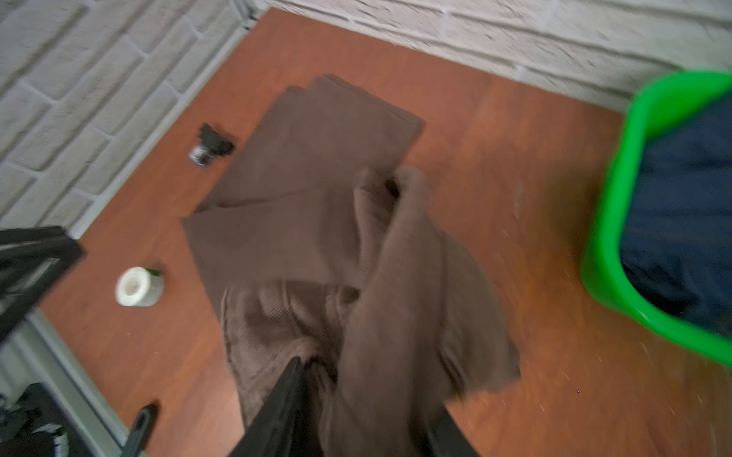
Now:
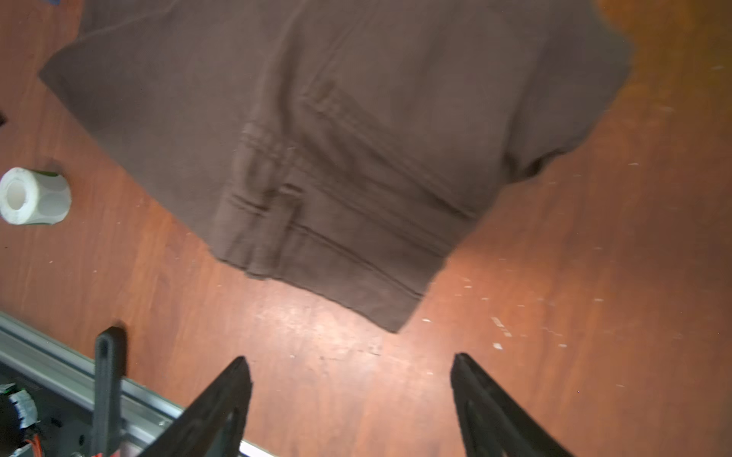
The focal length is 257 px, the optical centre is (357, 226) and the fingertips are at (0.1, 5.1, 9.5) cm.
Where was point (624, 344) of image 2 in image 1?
out of view
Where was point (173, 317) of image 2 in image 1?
[197, 411]
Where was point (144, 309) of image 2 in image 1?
[179, 396]
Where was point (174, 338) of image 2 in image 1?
[192, 430]
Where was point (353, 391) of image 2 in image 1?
out of view
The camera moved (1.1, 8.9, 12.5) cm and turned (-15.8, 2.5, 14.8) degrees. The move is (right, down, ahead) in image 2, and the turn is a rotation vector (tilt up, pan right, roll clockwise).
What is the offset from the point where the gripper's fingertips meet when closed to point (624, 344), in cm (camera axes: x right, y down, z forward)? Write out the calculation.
Same point in image 1: out of view, so can't triangulate
Depth ~ 18.9 cm
Right of the camera ~ 19.7 cm
Down from the camera ~ 8.1 cm
Offset = (right, down, depth) - fingertips = (19.7, 8.1, 18.9) - (0.1, 5.1, 9.5) = (19.6, 3.0, 9.4) cm
Between the fingers? no
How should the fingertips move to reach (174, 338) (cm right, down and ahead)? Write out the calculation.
Same point in image 1: (192, 430)
Lens distortion: small, but non-square pixels can throw off triangulation
Depth ~ 24.9 cm
Right of the camera ~ -17.7 cm
Down from the camera ~ 10.2 cm
Offset = (right, down, depth) - fingertips = (-17.7, 10.2, 24.9) - (0.1, 5.1, 9.5) = (-17.8, 5.1, 15.4) cm
Between the fingers? no
